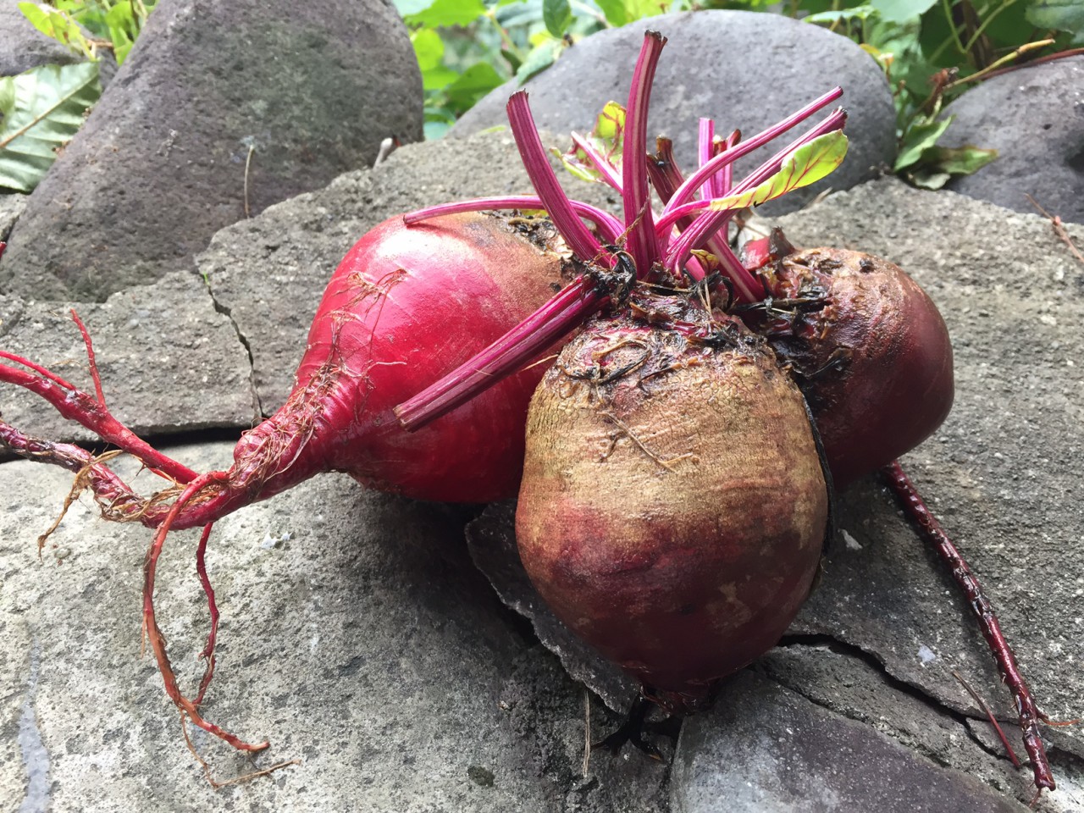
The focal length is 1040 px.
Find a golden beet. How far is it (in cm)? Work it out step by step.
Position in the image: (672, 494)
Edge pixels: (643, 289), (692, 705)
Size in the image = √((692 - 643)² + (705 - 289)²) = 419 px
Physical size ≈ 10.7 cm
Depth = focal length × physical size / size in the image = 1040 × 10.7 / 419 = 26.6 cm
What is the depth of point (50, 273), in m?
0.398
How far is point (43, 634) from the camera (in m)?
0.305
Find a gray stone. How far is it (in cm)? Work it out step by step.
Position in the image: (716, 85)
Edge pixels: (472, 108), (891, 99)
Size in the image = √((891 - 472)² + (108 - 99)²) = 419 px
Physical size ≈ 18.2 cm
Depth = focal length × physical size / size in the image = 1040 × 18.2 / 419 = 45.2 cm
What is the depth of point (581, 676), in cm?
30.6
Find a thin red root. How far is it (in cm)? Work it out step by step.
Position in the image: (982, 616)
Edge pixels: (898, 461), (1053, 786)
Size in the image = √((1053 - 898)² + (786 - 461)²) = 360 px
Physical size ≈ 10.8 cm
Depth = focal length × physical size / size in the image = 1040 × 10.8 / 360 = 31.2 cm
